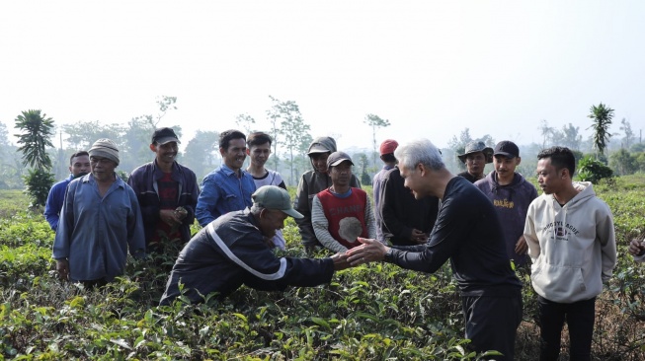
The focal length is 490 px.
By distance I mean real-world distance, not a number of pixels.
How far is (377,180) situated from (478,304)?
271 cm

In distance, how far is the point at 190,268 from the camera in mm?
2768

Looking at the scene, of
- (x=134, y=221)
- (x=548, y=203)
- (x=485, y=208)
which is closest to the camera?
(x=485, y=208)

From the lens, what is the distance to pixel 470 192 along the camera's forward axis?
8.33 feet

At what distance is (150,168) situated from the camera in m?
4.48

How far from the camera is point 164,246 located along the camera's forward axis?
404cm

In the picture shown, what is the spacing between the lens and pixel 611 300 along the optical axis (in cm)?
375

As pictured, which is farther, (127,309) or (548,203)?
(548,203)

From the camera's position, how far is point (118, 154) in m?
4.15

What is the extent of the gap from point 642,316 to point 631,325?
0.35 metres

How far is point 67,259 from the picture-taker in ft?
13.2

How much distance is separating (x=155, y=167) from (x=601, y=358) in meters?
4.01

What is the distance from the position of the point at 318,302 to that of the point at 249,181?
187 cm

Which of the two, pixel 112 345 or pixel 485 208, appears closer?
pixel 112 345

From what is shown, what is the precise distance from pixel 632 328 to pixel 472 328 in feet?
7.34

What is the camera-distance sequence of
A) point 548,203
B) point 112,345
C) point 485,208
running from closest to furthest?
point 112,345 < point 485,208 < point 548,203

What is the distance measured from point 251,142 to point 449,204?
2543 mm

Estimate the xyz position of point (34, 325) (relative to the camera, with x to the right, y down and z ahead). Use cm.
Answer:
(-138, 70, 234)

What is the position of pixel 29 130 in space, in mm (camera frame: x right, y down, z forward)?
(-10305, -1752, 17203)

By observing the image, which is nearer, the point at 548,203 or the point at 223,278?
the point at 223,278

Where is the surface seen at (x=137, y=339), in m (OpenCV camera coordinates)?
(-0.79, 0.68, 2.08)

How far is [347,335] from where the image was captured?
2.16m

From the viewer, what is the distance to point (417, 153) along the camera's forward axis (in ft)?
8.64
